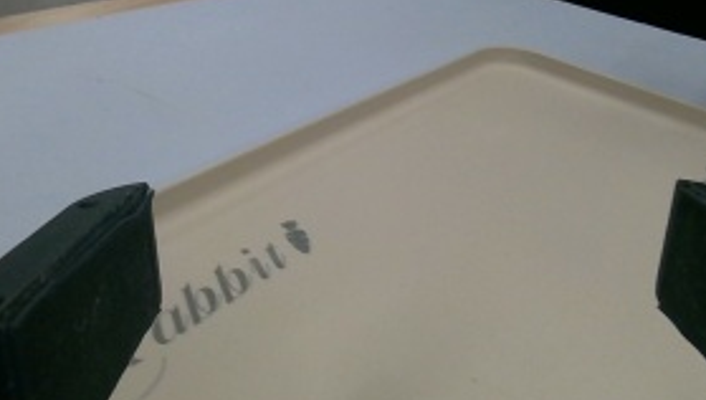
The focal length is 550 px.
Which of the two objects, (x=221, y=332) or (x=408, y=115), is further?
(x=408, y=115)

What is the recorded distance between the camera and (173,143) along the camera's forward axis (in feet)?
0.88

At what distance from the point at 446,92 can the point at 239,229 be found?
0.587ft

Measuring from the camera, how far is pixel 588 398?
17.1cm

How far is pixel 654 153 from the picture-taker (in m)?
0.31

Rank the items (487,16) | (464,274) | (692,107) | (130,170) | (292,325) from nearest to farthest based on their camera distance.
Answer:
(292,325)
(464,274)
(130,170)
(692,107)
(487,16)

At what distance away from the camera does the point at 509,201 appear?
254 millimetres

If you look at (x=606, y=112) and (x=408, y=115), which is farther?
(x=606, y=112)

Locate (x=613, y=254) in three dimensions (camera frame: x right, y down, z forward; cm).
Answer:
(10.8, 2.2, 23.0)

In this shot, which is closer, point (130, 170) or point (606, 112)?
point (130, 170)

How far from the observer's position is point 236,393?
0.16 metres

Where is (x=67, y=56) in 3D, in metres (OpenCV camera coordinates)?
(-0.177, -0.089, 0.334)

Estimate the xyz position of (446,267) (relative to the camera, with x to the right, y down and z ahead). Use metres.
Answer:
(0.036, 0.026, 0.214)

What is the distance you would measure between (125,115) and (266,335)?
16.6 cm

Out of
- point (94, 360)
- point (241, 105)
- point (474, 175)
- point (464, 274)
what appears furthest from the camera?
point (241, 105)

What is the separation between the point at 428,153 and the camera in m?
0.28

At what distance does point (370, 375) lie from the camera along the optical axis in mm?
171

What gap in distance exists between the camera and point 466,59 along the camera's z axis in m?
0.37

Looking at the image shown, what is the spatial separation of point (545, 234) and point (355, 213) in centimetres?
8.2

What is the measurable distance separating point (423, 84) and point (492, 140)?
6.2 centimetres

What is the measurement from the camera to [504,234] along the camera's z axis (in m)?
0.23

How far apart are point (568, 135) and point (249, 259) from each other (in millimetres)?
203

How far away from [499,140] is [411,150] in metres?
0.05
